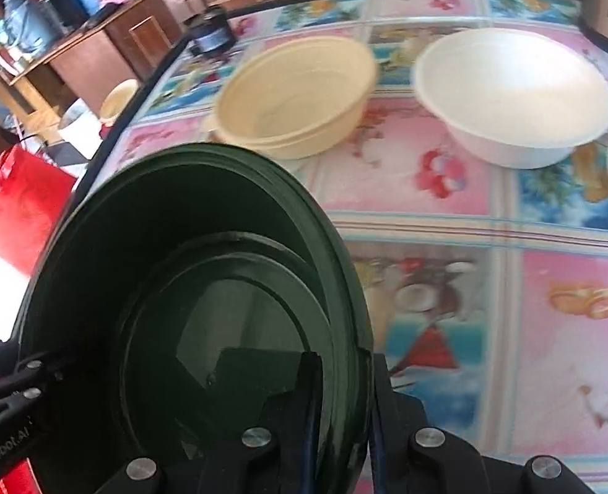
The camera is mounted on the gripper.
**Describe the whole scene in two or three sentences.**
A black gripper holds a dark green container over a table covered with a colourful, patterned tablecloth. Two light-coloured bowls sit further back on the table. Beyond it, a red object and some brown wooden furniture can be seen on the left.

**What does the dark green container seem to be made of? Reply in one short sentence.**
It seems to be made of plastic.

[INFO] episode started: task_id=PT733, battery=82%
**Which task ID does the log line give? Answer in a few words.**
Task ID PT733

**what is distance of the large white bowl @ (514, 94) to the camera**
0.278 meters.

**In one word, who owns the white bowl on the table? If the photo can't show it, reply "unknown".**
Unknown

